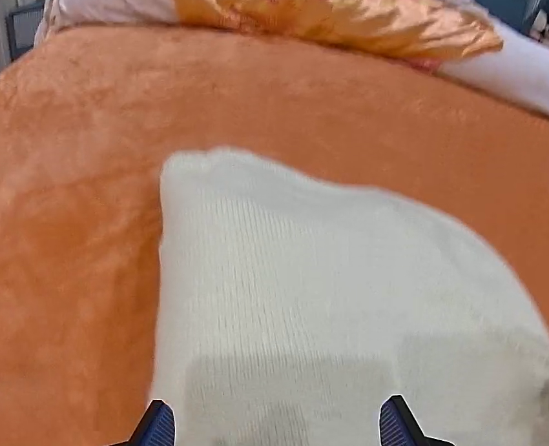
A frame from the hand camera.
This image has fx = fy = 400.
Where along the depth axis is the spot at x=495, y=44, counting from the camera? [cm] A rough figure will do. 75
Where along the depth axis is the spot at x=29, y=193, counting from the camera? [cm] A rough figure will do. 32
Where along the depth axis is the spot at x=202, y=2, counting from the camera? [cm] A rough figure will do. 77
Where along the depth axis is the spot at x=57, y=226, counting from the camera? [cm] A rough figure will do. 30
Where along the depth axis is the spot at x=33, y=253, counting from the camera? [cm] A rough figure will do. 27
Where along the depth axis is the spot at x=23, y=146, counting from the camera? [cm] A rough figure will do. 38
